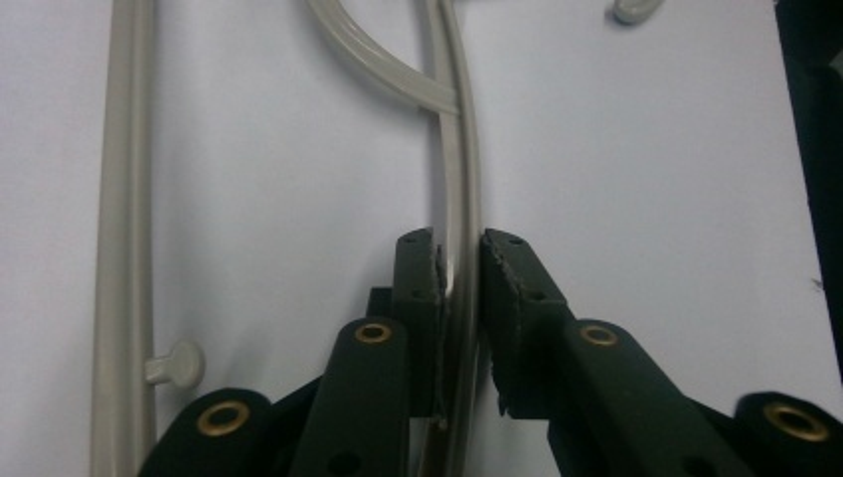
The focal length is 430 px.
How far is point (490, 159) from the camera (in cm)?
12.9
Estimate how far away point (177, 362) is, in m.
0.081
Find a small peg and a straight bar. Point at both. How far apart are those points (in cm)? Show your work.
Small peg: pixel (173, 364), depth ≈ 8.1 cm
Straight bar: pixel (126, 199), depth ≈ 9.2 cm
Offset across the image ≈ 3.6 cm
Depth offset = 9.2 − 8.1 = 1.1 cm
Distance = √(offset across the image² + depth offset²) = √(3.6² + 1.1²) = 3.8 cm
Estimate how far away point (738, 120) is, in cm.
14.4
